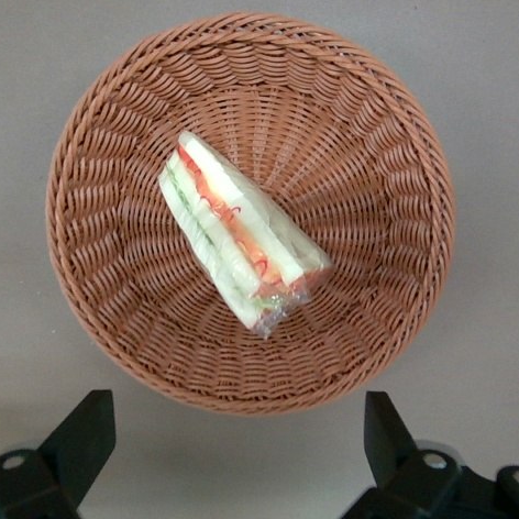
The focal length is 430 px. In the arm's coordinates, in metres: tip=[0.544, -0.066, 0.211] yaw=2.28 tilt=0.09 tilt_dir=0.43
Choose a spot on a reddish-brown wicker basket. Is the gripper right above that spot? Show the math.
Reddish-brown wicker basket: at (311, 117)
Spot straight below the gripper: (255, 318)
Offset right in the picture ≈ 0.039 m
Offset up in the picture ≈ 0.114 m
Picture right, in the arm's axes = (cos(yaw), sin(yaw)) = (cos(2.28), sin(2.28)) = (-0.651, 0.759)
Picture up, in the arm's axes = (-sin(yaw), cos(yaw)) = (-0.759, -0.651)
Move = offset right × picture right + offset up × picture up = 0.039 × (-0.651, 0.759) + 0.114 × (-0.759, -0.651) = (-0.112, -0.045) m
Goal = tip + move = (0.544, -0.066) + (-0.112, -0.045) = (0.432, -0.111) m
Length of the move = √((-0.112)² + (-0.045)²) = 0.121 m
Lined up (within 0.02 m)? 0.121 ≥ 0.02, so no
